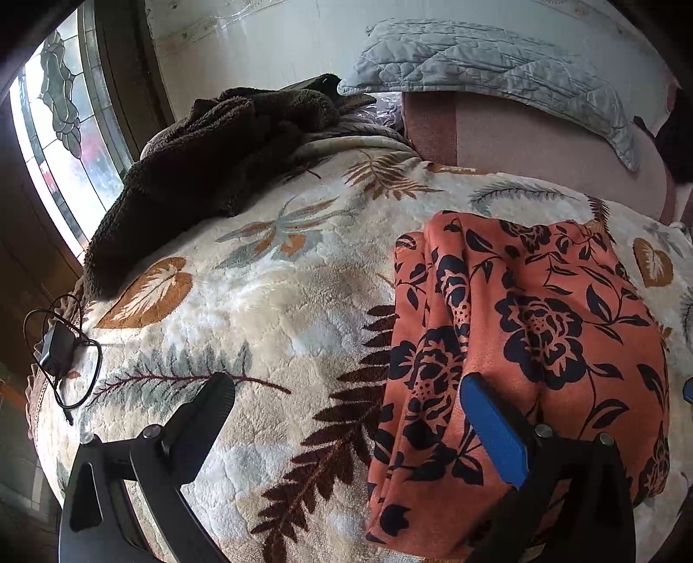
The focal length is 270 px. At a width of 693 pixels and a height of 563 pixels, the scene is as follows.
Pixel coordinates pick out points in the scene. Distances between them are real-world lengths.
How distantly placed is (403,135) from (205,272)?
478 millimetres

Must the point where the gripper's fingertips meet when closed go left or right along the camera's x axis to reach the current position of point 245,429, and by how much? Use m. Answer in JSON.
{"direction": "left", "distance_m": 0.063}

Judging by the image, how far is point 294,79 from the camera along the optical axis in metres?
0.619

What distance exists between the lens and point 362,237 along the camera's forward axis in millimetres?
264

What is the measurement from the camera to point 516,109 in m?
0.318

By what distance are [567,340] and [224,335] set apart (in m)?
0.245

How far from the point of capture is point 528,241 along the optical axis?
0.605 feet

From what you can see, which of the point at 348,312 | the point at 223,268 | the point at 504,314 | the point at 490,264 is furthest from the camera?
the point at 223,268

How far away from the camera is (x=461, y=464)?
0.093 m

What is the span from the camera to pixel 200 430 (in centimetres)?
7.5

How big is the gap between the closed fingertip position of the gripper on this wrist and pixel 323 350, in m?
0.048

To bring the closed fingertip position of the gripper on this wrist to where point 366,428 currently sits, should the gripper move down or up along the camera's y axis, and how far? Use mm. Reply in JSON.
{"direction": "down", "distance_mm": 44}

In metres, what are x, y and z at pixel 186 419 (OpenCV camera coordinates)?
(-0.053, 0.041, 0.070)

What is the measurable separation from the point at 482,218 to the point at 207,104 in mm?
477

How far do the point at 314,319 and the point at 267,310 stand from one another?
38 millimetres

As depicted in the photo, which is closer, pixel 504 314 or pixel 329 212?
pixel 504 314

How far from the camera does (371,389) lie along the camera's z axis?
0.163 meters

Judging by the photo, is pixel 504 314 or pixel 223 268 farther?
pixel 223 268

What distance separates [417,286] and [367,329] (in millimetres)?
49

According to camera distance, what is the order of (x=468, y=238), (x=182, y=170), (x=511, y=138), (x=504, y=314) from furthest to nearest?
(x=511, y=138) > (x=182, y=170) > (x=468, y=238) > (x=504, y=314)

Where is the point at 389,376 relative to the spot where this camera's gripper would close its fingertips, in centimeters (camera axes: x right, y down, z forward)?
(2.7, 1.4, 2.6)

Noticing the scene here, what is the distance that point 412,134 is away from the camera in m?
0.452

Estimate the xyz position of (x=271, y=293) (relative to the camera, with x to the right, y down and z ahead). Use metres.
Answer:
(-0.057, -0.003, 0.201)

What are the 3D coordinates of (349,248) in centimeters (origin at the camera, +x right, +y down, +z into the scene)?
(0.4, -4.6, 24.6)

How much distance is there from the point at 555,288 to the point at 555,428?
0.104 meters

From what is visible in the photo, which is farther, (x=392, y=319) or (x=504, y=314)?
(x=392, y=319)

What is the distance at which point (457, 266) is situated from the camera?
5.97 inches
